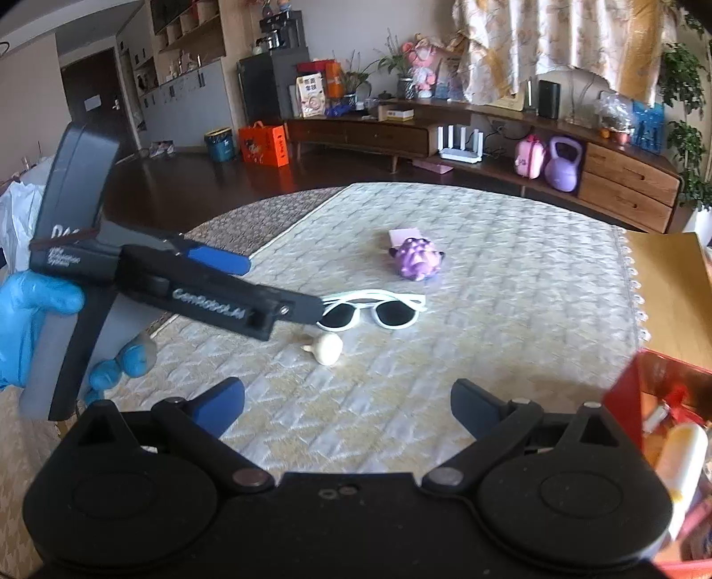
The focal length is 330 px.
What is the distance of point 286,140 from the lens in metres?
2.226

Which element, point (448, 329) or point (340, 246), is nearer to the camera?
point (448, 329)

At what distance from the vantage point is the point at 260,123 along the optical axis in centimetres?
221.9

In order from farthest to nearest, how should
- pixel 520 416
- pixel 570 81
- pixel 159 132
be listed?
1. pixel 159 132
2. pixel 570 81
3. pixel 520 416

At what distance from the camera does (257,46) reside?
1.997m

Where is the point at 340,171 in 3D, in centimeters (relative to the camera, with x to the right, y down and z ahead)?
(-6.0, -85.9, 202.8)

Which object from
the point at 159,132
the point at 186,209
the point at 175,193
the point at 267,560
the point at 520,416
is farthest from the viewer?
the point at 159,132

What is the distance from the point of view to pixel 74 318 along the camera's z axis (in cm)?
13.9

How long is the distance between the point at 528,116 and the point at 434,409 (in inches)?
67.33

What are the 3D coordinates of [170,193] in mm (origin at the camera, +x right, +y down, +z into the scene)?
(-1448, -894, 2294)

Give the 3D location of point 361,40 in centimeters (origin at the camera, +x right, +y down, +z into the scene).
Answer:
(7.7, -179.8, 173.2)

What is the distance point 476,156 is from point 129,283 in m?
1.866

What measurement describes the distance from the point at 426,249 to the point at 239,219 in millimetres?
373

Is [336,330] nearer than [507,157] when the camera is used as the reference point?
Yes

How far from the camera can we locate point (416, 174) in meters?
1.895

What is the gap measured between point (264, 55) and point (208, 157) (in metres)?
1.325

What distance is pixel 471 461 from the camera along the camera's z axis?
2.40 inches

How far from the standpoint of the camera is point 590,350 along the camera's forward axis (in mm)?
279

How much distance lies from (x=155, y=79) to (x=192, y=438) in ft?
16.484

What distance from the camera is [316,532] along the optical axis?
4.3 cm

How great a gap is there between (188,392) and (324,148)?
7.949ft

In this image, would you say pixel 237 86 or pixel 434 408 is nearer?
pixel 434 408

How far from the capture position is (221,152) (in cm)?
258.9
